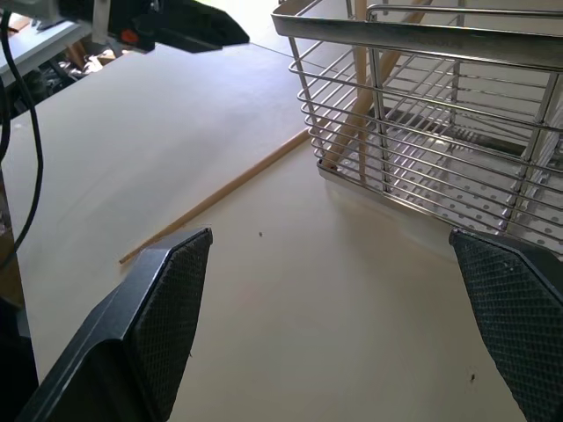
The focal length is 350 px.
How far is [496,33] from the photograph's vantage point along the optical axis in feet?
0.37

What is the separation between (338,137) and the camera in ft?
0.85

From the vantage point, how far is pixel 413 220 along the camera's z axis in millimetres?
250

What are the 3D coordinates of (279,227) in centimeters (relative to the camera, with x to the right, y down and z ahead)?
(0.2, 1.4, 28.4)

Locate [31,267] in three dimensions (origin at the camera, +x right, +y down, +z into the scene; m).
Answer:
(-0.242, 0.056, 0.337)

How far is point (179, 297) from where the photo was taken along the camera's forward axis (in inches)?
3.00

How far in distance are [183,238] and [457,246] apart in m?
0.08

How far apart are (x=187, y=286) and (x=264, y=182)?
24.6 centimetres

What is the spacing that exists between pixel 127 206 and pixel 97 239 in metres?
0.04

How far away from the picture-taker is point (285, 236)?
0.28 m

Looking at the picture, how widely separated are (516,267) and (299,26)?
0.478 feet

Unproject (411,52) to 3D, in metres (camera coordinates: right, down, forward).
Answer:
(0.054, -0.065, 0.140)

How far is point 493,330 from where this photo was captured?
3.19 inches

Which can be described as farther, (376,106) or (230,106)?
(230,106)

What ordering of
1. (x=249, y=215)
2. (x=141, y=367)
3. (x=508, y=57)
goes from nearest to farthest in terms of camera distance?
1. (x=141, y=367)
2. (x=508, y=57)
3. (x=249, y=215)

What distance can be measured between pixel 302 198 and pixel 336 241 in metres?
0.06

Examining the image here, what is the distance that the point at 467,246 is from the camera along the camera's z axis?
0.10 m

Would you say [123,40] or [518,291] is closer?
[518,291]

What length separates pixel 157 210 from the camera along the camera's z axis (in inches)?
13.35

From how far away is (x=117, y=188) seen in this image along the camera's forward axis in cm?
38.1

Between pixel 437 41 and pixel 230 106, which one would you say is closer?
pixel 437 41

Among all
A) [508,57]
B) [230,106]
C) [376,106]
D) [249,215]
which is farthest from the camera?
[230,106]

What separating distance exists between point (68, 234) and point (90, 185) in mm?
71
